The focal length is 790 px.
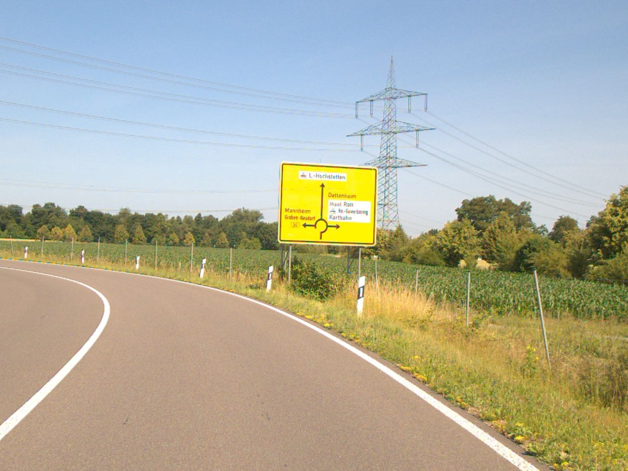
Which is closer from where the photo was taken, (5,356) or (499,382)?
(499,382)

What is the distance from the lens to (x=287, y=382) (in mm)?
9221

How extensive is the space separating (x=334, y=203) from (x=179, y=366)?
17.2 meters

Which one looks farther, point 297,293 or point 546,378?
point 297,293

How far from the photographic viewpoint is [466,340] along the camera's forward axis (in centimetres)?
1432

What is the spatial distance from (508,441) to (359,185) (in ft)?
69.7

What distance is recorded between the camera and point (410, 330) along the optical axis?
15951 mm

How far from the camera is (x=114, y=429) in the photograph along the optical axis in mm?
6766

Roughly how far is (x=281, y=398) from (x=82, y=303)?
15.2m

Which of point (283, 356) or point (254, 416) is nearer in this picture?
point (254, 416)

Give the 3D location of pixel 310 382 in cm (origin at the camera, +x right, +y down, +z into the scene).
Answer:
(-5, 165, 925)

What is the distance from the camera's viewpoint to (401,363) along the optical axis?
10928 millimetres

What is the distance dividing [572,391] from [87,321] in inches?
426

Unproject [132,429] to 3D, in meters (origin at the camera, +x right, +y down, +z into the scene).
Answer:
(-1.57, 1.60, 6.72)

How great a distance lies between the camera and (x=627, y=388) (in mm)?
9457

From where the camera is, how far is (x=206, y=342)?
1312cm

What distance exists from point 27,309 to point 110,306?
2.22 m

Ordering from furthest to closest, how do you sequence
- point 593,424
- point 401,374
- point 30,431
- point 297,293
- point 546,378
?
1. point 297,293
2. point 546,378
3. point 401,374
4. point 593,424
5. point 30,431

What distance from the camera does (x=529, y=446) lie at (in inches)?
251

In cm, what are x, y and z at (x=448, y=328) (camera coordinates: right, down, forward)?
(281, 187, 1678)

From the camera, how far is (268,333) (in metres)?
14.7

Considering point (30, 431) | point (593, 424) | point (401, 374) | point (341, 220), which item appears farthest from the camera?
point (341, 220)

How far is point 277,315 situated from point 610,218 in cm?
4757
